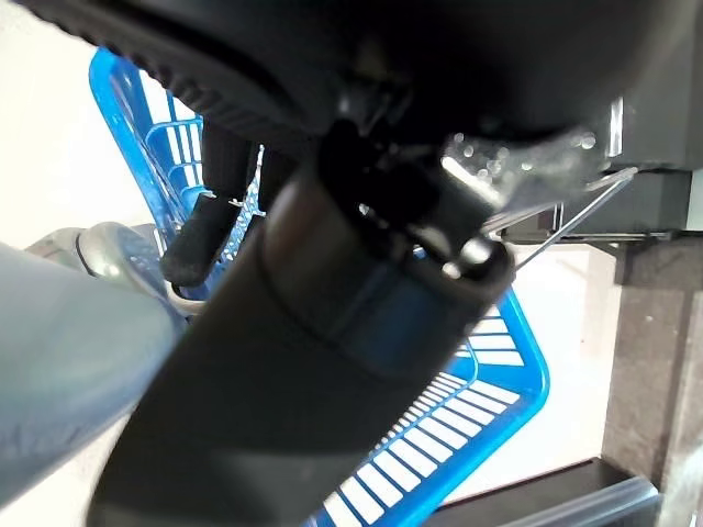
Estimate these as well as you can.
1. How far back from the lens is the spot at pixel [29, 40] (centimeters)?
38.8 centimeters.
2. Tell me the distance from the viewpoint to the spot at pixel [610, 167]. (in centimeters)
46.2 centimeters.
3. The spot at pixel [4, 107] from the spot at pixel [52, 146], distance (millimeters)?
67 millimeters.
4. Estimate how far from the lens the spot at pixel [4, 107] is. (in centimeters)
39.1 centimeters.
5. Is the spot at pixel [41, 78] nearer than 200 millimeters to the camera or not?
No.
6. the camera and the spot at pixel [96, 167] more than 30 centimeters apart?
Yes.
